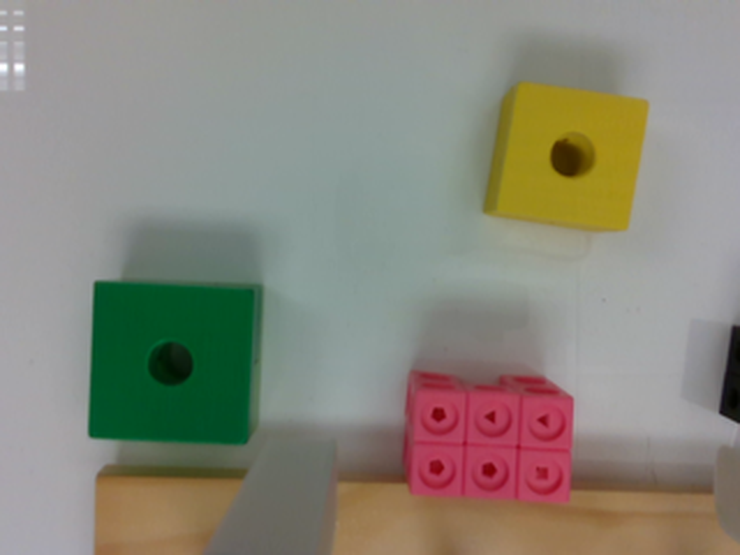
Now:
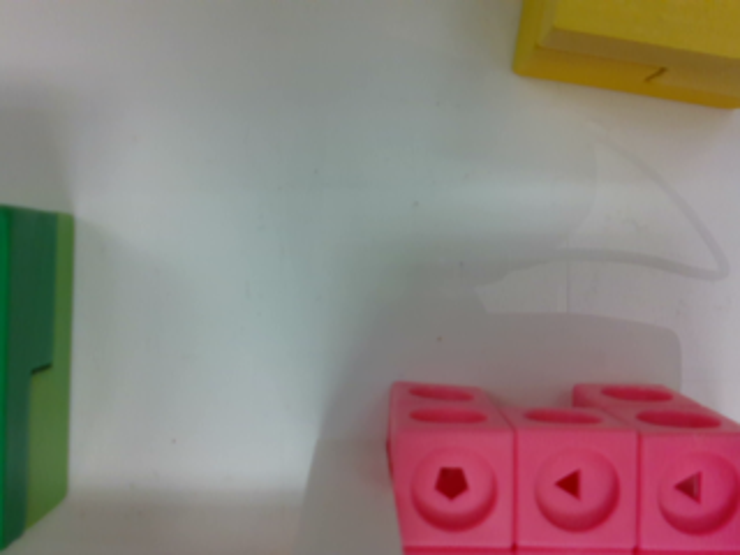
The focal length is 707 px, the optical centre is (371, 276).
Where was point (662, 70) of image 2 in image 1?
[552, 221]
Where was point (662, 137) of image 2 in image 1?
[560, 246]
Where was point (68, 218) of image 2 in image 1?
[261, 286]
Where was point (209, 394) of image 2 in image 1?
[328, 375]
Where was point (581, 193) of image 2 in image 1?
[518, 274]
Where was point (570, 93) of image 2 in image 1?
[512, 223]
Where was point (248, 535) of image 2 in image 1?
[348, 446]
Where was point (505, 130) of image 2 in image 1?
[479, 242]
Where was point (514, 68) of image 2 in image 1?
[483, 212]
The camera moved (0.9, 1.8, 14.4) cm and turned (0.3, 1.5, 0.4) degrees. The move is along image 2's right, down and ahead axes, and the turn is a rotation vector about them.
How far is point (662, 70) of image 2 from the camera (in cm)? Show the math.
Match in image 1: (552, 221)
Lens distortion: small
With the camera's turn undone = (552, 221) rotated by (-0.3, -1.5, -0.4) degrees = (532, 224)
Parallax in y = 224 - 70 = 154 px
Pixels from centre = 224 - 276 = -52 px
Depth = (focal length * move down - pixels from centre * move ahead) / parallax = (707 * 1.8 - (-52) * 14.4) / 154 = (1272.6 - (-748.8)) / 154 = 2021.4 / 154 = 13.1 cm
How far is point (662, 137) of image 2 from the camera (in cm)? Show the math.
Match in image 1: (560, 246)
Lens distortion: small
With the camera's turn undone = (560, 246) rotated by (-0.3, -1.5, -0.4) degrees = (540, 249)
Parallax in x = 540 - 662 = -122 px
Pixels from centre = 540 - 371 = 169 px
Depth = (focal length * move right - pixels from centre * move ahead) / parallax = (707 * 0.9 - 169 * 14.4) / (-122) = (636.3 - 2433.6) / (-122) = -1797.3 / (-122) = 14.7 cm
